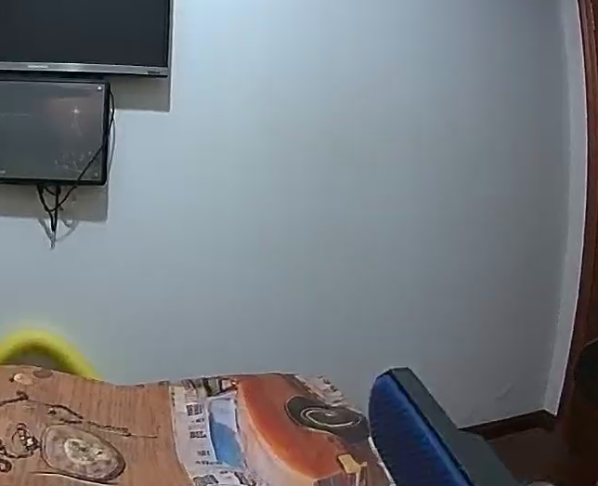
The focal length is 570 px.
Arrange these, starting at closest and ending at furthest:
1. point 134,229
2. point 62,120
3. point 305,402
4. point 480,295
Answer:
point 305,402
point 62,120
point 134,229
point 480,295

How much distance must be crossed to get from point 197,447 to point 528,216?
1.748 metres

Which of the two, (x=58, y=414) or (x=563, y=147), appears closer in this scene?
(x=58, y=414)

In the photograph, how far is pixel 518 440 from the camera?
86.95 inches

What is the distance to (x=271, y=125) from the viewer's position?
5.705 feet

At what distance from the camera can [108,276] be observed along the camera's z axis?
1592 millimetres

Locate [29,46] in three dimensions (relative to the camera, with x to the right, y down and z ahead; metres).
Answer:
(-0.719, -0.544, 1.371)

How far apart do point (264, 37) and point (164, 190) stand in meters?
0.572

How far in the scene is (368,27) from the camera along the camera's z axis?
1.844m

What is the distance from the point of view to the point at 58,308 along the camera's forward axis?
154.4 centimetres

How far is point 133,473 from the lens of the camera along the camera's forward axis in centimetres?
77.8

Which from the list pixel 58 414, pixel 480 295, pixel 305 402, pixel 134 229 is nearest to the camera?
pixel 58 414

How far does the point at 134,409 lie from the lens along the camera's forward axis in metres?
0.963

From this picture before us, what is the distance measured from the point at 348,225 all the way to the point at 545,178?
3.171 feet

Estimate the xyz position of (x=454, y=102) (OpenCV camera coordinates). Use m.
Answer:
(0.589, -0.493, 2.003)

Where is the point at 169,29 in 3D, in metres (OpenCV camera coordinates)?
(-0.351, -0.612, 1.524)

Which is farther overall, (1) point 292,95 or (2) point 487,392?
(2) point 487,392

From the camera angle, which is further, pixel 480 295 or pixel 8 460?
pixel 480 295

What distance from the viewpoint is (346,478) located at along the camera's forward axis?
84.7cm

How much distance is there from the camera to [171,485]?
0.740 metres

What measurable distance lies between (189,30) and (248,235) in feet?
2.128

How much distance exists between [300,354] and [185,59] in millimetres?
999

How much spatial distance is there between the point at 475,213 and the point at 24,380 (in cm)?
168.4
